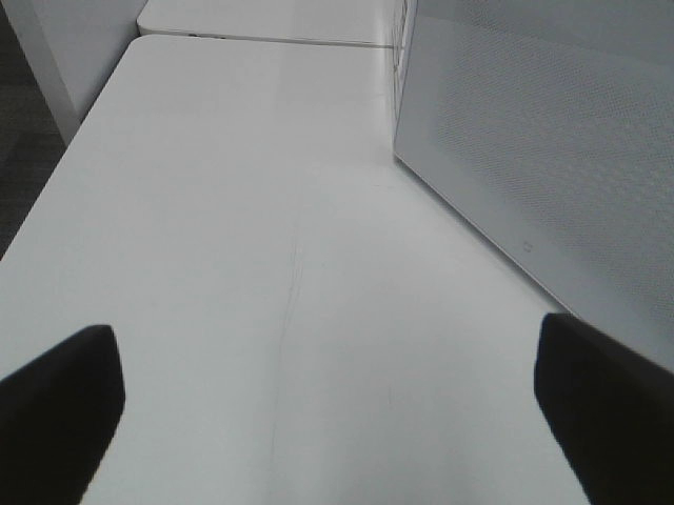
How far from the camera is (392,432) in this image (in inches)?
14.18

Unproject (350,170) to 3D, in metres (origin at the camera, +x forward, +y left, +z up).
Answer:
(0.539, -0.016, 0.061)

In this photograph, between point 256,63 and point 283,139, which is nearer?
point 283,139

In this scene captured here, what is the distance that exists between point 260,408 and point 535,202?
25.7 cm

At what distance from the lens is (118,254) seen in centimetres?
46.0

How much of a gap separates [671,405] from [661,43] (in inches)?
10.49

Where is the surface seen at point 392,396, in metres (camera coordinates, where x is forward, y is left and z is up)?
(0.378, -0.042, -0.121)

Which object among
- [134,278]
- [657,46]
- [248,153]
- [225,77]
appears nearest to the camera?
[657,46]

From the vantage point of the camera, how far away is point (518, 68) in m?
0.367

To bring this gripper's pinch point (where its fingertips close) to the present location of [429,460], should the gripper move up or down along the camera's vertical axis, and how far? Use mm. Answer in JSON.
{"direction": "down", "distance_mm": 122}

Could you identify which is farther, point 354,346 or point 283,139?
point 283,139

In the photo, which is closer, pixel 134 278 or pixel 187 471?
pixel 187 471

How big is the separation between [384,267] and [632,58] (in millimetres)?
241

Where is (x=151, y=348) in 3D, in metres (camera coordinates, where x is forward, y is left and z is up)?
(0.399, 0.140, -0.091)

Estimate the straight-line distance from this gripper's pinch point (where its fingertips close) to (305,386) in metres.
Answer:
0.274

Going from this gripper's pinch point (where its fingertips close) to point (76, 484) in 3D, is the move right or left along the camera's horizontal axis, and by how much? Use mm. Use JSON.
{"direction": "left", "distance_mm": 50}

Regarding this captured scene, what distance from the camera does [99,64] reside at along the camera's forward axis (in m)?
0.633

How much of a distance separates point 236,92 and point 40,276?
305 millimetres

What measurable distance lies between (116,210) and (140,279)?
0.294 feet

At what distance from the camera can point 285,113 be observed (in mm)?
602

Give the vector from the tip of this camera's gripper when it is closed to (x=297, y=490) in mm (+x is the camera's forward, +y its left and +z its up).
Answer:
(214, 24, -135)

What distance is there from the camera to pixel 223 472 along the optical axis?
34.2cm

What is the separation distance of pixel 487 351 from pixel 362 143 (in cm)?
26.6

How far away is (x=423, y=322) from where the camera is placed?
1.378ft

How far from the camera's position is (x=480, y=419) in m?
0.369

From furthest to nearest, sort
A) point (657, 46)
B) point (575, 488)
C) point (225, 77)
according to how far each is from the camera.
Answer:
point (225, 77)
point (575, 488)
point (657, 46)

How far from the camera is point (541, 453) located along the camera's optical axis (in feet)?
1.161
